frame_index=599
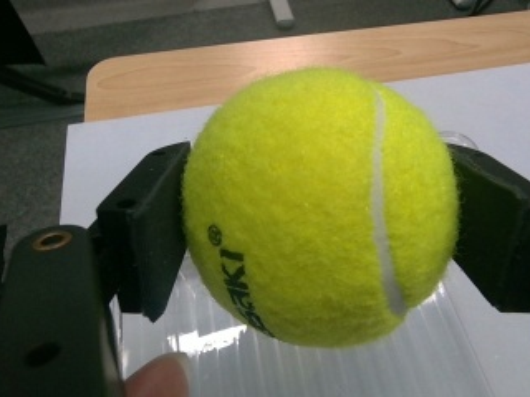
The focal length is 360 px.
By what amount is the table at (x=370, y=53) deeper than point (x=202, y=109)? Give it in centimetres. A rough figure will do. 6
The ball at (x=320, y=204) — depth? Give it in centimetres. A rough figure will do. 7
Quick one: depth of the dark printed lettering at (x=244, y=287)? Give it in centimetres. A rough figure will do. 8
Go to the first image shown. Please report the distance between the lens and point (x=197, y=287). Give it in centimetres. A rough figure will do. 20
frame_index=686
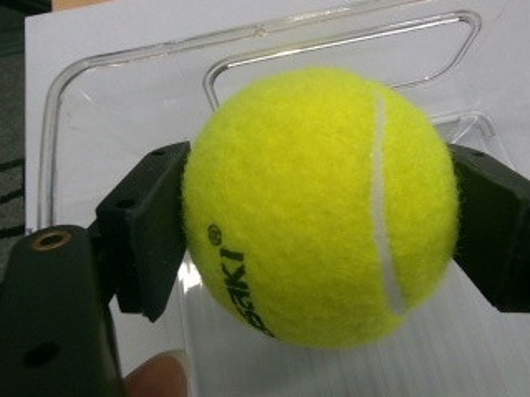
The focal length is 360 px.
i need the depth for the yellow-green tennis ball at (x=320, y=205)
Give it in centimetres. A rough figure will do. 7
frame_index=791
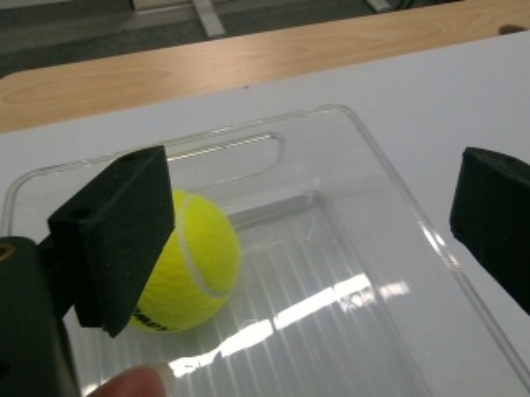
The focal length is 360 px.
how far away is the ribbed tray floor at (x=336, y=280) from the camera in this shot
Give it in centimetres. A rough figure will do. 21
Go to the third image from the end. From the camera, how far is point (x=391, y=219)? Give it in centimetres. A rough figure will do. 7
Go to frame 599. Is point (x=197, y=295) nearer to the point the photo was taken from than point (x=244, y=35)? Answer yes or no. Yes
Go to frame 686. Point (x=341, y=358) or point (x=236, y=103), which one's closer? point (x=236, y=103)
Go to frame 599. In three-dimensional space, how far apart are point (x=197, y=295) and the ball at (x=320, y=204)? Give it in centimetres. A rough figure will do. 15
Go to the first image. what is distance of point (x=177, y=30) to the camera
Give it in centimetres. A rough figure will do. 146
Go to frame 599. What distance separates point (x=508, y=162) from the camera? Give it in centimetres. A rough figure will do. 25
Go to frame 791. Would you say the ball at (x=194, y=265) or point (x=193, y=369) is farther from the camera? point (x=193, y=369)
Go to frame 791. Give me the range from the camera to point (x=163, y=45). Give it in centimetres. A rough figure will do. 148
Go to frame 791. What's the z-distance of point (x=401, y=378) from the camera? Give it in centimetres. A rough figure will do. 18
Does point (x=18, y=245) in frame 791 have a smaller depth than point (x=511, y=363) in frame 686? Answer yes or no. Yes
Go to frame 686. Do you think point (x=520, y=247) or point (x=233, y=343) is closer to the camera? point (x=520, y=247)
